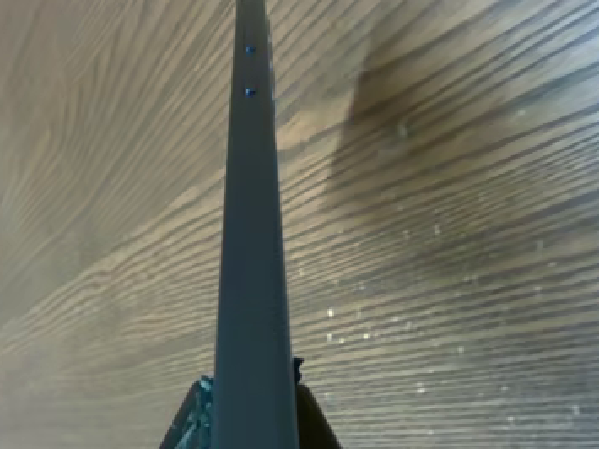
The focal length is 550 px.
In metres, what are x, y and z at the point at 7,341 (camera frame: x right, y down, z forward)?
(-0.316, 0.127, 0.575)

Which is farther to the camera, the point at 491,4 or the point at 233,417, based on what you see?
the point at 491,4

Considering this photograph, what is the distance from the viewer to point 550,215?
0.559 ft

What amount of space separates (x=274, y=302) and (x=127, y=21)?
0.302m

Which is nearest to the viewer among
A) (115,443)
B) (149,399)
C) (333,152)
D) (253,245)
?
(253,245)

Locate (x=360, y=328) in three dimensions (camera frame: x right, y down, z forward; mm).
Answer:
(25, 43, 228)

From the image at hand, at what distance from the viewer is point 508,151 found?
176 mm

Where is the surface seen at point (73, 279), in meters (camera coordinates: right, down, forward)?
(-0.181, 0.044, 0.428)

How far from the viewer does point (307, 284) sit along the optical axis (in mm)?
246

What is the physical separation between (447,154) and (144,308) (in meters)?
0.235

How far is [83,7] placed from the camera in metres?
0.364

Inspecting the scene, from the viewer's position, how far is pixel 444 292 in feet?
0.652

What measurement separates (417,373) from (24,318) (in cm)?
44.6

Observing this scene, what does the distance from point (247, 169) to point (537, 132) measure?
0.359ft

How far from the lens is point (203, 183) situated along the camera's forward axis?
0.958 ft

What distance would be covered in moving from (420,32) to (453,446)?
5.87 inches

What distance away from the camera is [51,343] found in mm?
482

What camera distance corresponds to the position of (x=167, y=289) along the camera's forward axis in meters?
0.330

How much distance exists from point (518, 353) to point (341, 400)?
8.6cm

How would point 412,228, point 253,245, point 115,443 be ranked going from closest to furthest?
1. point 253,245
2. point 412,228
3. point 115,443

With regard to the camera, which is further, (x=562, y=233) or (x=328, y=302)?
(x=328, y=302)

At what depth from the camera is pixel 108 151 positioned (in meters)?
0.362
